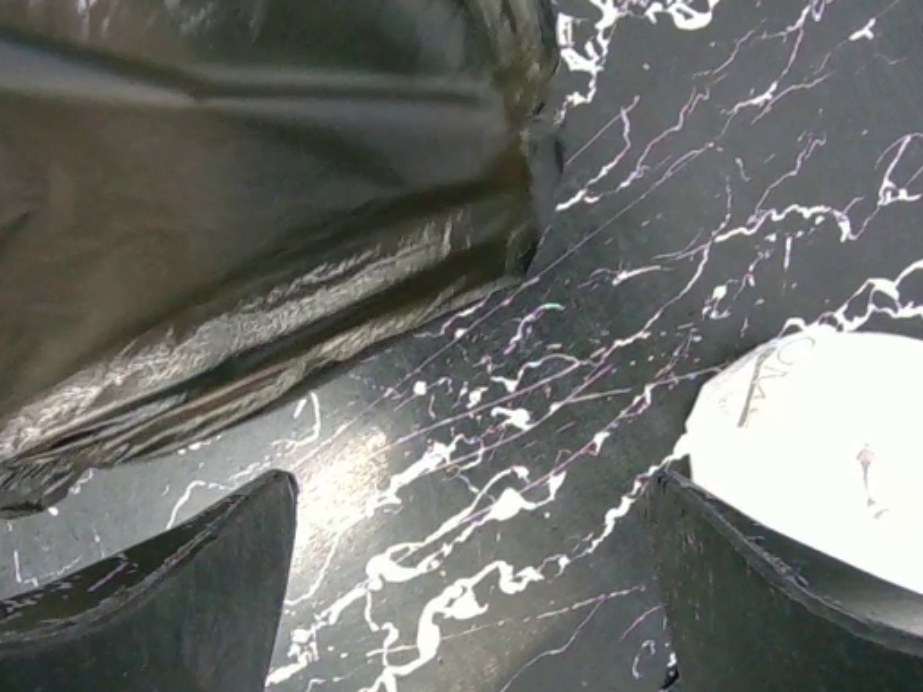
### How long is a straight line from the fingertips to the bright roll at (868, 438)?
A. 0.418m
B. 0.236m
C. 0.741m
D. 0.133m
B. 0.236m

